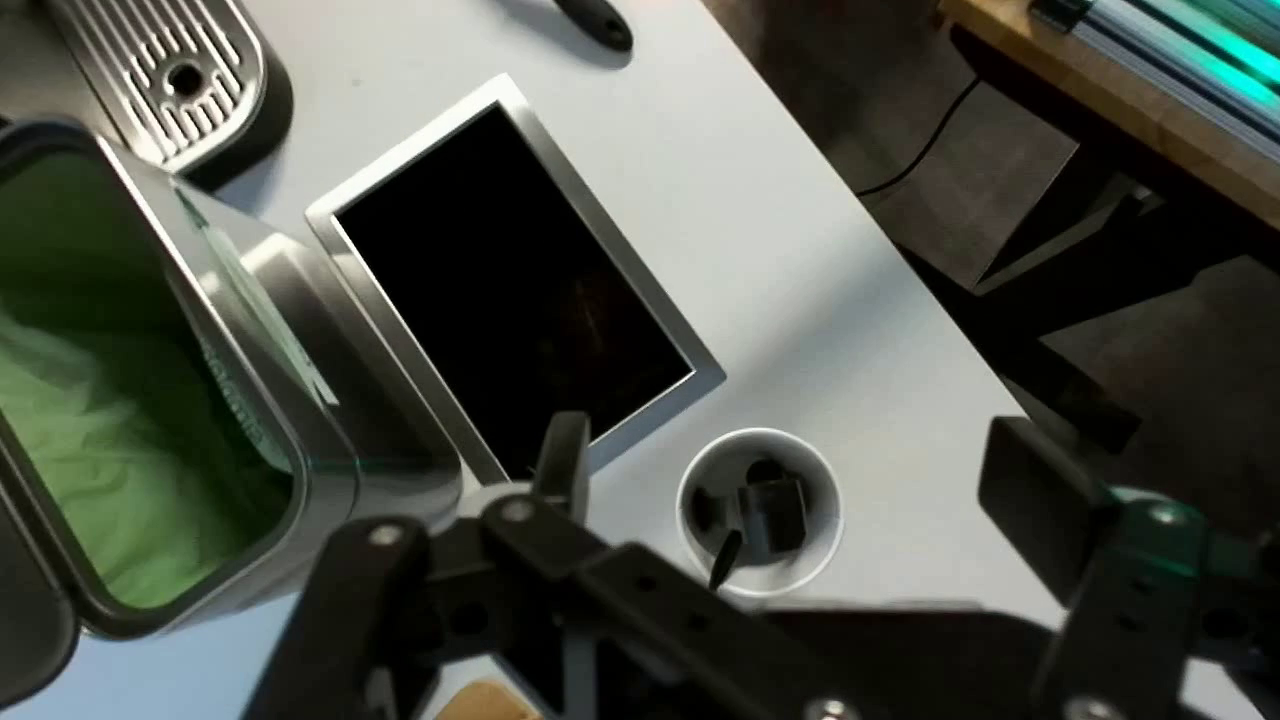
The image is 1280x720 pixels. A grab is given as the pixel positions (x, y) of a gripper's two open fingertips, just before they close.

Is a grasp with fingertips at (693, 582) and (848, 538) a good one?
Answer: Yes

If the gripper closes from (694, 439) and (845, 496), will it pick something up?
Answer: Yes

